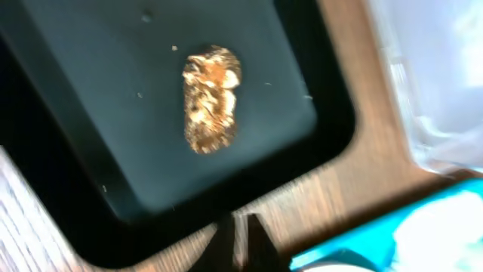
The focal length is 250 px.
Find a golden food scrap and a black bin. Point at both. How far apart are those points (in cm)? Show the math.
Golden food scrap: at (211, 97), depth ~ 17.1 cm
Black bin: at (98, 203), depth ~ 16.9 cm
Gap across the image ~ 10.8 cm
Depth gap = 17.1 - 16.9 = 0.2 cm
Total distance = sqrt(gap across the image**2 + depth gap**2) = sqrt(10.8**2 + 0.2**2) = 10.8 cm
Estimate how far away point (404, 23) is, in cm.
19.3
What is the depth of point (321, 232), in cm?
21.2
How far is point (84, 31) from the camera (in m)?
0.157
